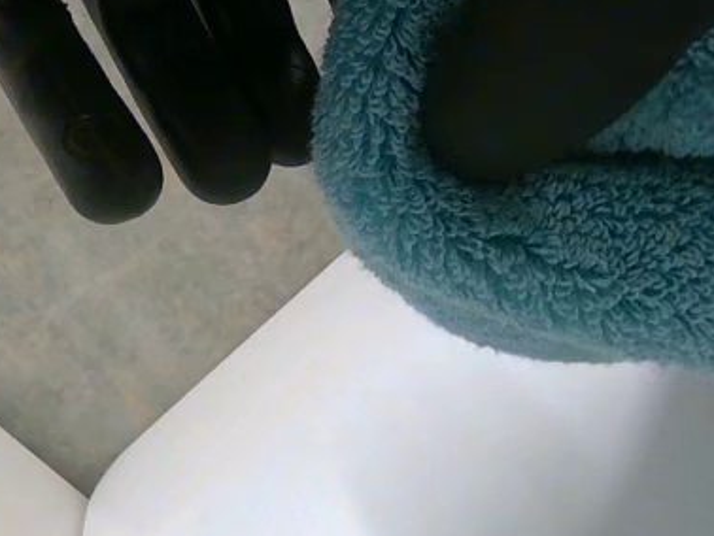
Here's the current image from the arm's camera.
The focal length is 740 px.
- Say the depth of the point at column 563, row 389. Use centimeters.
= 34.4
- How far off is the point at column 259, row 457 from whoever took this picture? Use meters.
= 0.485
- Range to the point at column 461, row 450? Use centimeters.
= 35.8
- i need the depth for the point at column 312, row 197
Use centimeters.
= 63.7
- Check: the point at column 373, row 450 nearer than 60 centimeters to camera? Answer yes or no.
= yes
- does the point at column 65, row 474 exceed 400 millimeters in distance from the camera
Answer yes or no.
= yes
